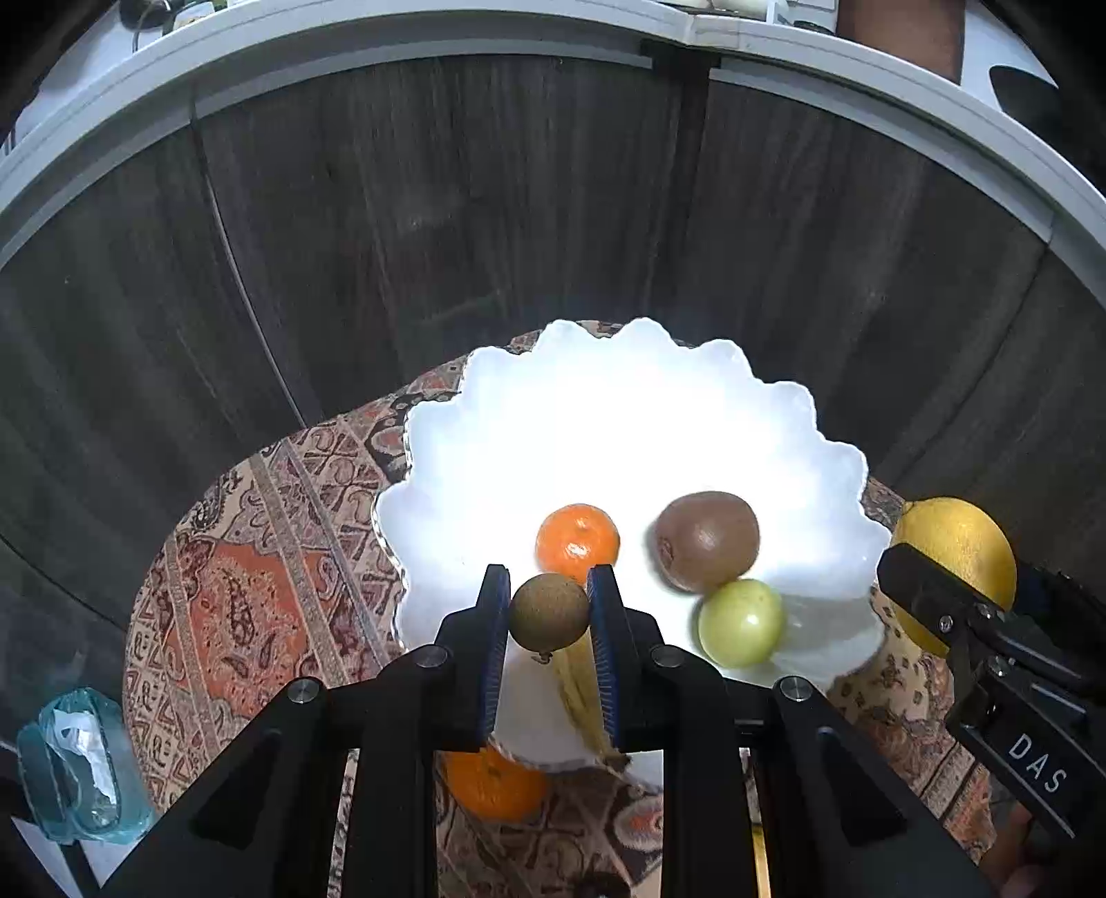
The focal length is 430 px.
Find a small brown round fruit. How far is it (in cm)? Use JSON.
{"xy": [550, 612], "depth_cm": 10.5}
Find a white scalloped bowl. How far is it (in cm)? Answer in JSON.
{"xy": [623, 415], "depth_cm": 29.5}
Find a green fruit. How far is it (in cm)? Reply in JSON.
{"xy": [740, 622], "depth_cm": 18.4}
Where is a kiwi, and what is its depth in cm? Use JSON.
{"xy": [707, 541], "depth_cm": 20.6}
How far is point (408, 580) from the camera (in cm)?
18.2
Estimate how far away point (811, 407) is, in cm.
24.9
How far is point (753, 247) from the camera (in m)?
0.355
